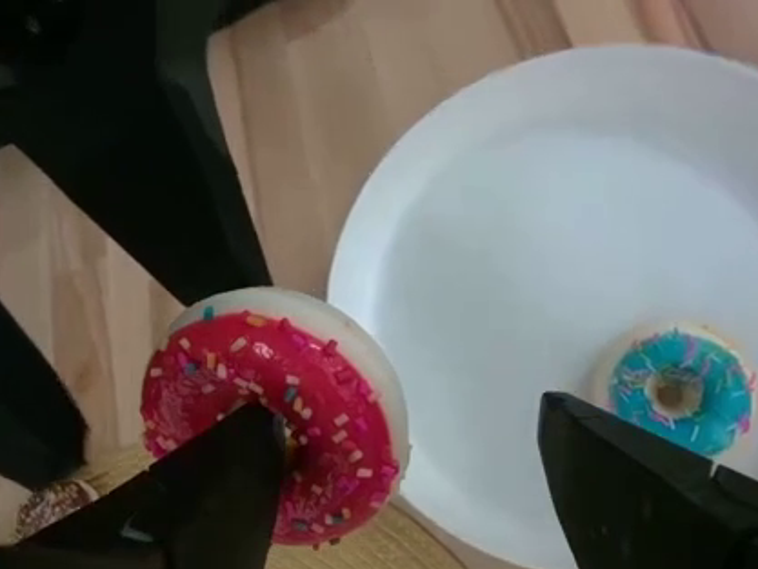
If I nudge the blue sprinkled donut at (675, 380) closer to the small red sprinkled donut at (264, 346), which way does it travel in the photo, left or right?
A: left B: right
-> A
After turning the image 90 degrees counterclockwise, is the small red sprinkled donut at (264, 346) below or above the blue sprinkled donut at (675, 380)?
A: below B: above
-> A
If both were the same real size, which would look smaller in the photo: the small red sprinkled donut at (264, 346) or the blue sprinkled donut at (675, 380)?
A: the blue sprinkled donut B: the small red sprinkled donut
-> A
